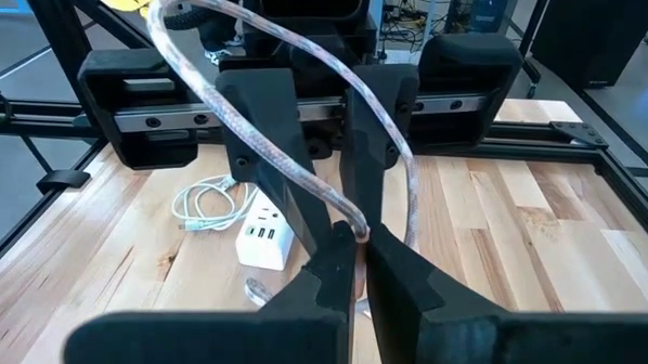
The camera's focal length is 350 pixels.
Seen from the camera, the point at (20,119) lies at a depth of 551 mm.
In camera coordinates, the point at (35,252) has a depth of 381 mm.
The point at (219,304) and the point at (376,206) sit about 272 mm from each other.
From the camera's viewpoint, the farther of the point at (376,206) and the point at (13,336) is the point at (13,336).
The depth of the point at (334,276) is 70 mm.
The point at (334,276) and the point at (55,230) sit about 457 mm from each other.
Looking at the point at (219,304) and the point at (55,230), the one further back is the point at (55,230).
